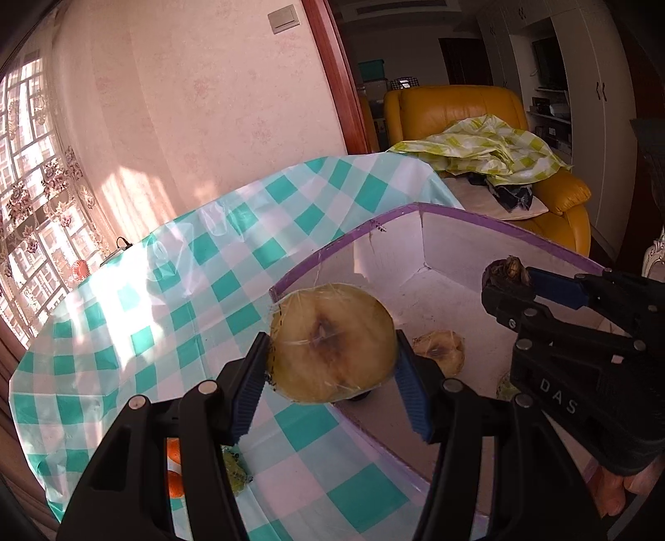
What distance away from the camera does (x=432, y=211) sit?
0.324 metres

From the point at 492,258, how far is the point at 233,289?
17.86 inches

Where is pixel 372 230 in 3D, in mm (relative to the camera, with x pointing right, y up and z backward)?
(54, 56, -329)

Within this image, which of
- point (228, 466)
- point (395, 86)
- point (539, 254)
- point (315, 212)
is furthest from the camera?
point (395, 86)

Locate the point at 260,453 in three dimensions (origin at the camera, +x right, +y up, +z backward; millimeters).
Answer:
(-78, -198, -223)

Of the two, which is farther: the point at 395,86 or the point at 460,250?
the point at 395,86

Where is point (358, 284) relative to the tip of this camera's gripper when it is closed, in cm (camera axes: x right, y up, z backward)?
(3.6, 2.0, -20.8)

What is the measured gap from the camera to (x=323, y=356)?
0.341ft

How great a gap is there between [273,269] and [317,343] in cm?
40.8

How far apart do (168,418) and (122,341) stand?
0.546m

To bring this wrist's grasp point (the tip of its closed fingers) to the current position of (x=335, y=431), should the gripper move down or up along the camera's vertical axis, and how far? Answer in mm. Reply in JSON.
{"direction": "down", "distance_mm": 130}

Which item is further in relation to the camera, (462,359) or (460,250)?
(460,250)

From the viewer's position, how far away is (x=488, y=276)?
0.142 m

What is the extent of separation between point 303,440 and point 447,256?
12.07 inches

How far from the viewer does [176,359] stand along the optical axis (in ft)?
1.220

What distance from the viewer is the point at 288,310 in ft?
0.398

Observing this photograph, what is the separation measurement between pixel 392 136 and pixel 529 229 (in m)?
0.863

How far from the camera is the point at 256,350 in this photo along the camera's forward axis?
0.098 metres

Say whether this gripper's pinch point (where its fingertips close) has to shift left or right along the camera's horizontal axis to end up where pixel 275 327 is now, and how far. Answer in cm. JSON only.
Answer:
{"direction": "left", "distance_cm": 2.6}

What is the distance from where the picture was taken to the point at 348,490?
0.579 feet

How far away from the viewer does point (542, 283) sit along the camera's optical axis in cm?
12.9

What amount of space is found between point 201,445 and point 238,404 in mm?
22

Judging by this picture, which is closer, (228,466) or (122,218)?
(228,466)

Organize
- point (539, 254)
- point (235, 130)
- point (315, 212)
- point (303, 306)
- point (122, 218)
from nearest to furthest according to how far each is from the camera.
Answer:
point (303, 306) → point (539, 254) → point (315, 212) → point (235, 130) → point (122, 218)

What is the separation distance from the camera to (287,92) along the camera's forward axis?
0.639 metres

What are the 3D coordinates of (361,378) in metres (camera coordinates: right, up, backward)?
(0.012, -0.042, -0.097)

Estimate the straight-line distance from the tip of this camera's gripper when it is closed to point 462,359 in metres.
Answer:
0.171
